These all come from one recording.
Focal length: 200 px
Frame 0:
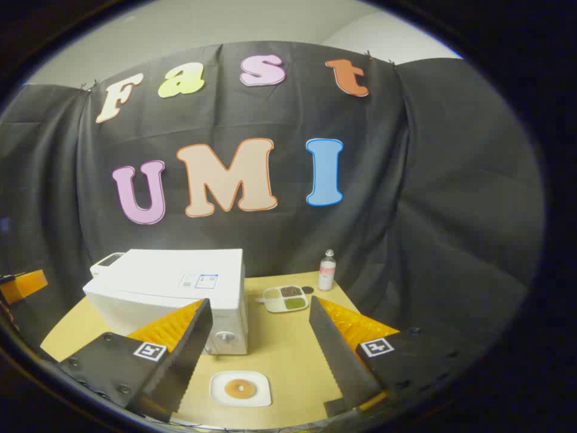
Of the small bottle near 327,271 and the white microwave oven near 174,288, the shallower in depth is the white microwave oven.
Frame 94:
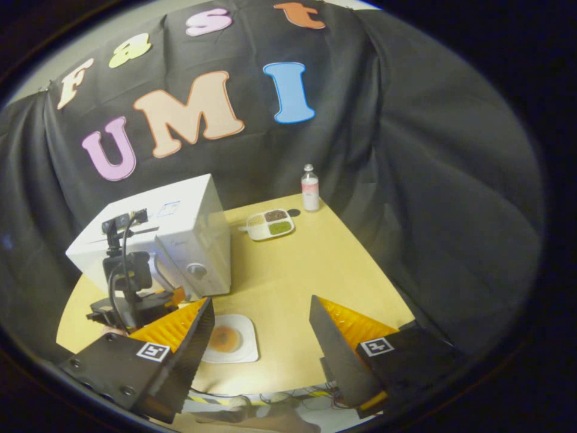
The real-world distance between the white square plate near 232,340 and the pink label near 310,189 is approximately 22.5 in.
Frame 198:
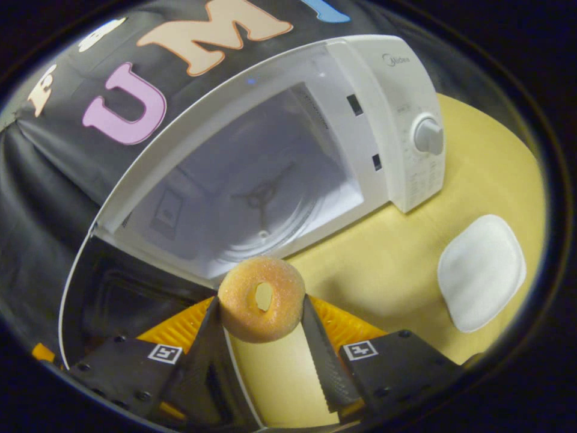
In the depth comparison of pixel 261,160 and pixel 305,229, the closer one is pixel 305,229.
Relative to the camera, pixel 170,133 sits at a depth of 4.6 in.
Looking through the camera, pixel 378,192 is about 9.3 in away.
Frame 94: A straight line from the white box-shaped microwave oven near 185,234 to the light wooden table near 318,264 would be 13.7 in long.
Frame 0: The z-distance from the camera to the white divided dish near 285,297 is 26.7 in.
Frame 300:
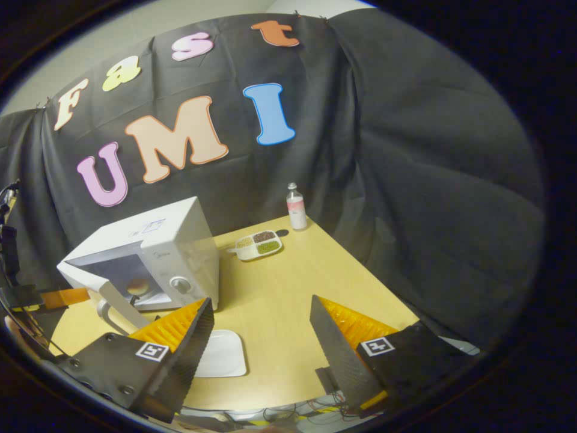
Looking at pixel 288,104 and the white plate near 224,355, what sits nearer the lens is the white plate near 224,355.
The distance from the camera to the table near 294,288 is 17.8 in.
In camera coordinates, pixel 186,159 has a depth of 25.0 in.
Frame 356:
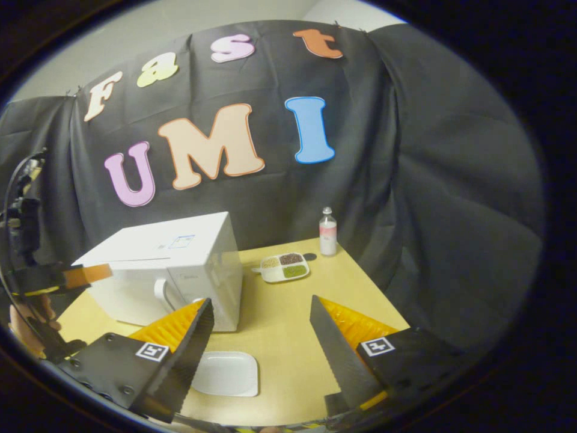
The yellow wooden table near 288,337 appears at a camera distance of 14.2 in.
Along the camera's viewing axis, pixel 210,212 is 28.1 in out.
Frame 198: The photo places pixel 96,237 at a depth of 5.5 in.
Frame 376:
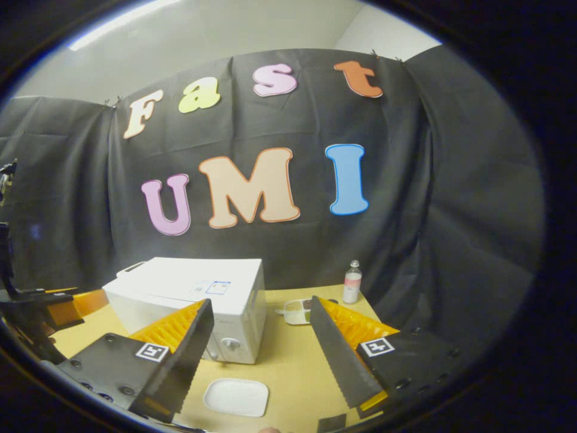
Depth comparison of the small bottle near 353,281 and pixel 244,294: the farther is the small bottle near 353,281.
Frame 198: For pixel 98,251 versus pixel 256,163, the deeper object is pixel 256,163.
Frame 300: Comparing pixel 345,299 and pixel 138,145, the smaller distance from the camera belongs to pixel 345,299.
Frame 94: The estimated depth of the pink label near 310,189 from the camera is 26.5 in.
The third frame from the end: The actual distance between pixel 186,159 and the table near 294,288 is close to 25.0 in.
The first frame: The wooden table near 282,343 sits 18.0 in from the camera.
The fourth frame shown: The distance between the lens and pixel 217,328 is 13.8 in.
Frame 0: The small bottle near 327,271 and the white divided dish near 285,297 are 7.7 in apart.
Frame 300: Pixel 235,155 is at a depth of 27.4 in.
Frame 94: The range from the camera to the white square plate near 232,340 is 12.5 in.
